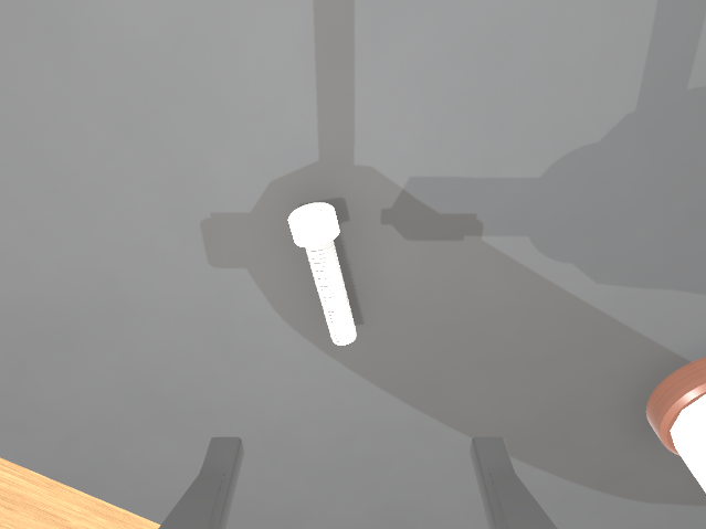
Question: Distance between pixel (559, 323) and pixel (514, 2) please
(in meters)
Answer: 0.184

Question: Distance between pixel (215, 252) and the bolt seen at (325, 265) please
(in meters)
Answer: 0.069

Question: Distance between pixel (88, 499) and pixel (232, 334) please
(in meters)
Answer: 1.682

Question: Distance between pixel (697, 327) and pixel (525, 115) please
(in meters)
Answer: 0.185

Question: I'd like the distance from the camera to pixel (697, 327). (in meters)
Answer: 0.274

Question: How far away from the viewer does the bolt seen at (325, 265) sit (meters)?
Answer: 0.234

